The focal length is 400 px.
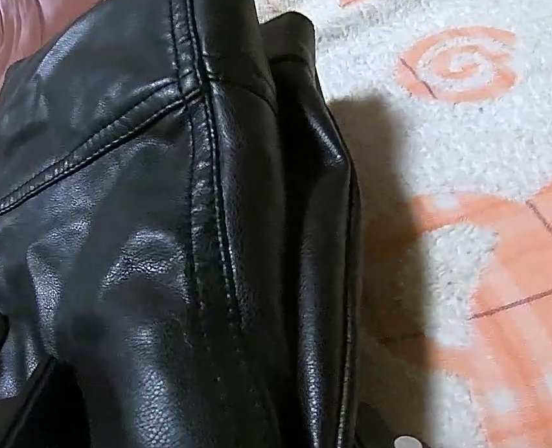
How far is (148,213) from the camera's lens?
102 mm

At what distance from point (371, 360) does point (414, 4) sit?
0.707 ft

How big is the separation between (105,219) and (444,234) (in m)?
0.120

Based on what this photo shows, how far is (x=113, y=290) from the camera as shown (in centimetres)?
9.7

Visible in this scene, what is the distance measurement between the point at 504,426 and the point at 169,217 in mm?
118

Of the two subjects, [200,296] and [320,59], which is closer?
[200,296]

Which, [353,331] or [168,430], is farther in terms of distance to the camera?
[353,331]

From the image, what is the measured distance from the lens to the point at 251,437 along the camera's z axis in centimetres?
7.5

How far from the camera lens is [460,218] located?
0.465 feet

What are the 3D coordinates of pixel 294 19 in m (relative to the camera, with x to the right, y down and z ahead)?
(0.013, -0.090, 0.161)

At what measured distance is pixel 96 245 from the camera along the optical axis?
10.8 cm

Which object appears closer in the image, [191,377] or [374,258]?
[191,377]

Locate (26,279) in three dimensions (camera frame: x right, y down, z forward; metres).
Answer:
(-0.087, 0.019, 0.119)

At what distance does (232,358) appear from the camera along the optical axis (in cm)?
8.2

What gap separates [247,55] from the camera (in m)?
0.117

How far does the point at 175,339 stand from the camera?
0.276ft

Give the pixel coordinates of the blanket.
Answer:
(540, 291)

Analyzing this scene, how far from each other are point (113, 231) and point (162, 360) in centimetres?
4.3
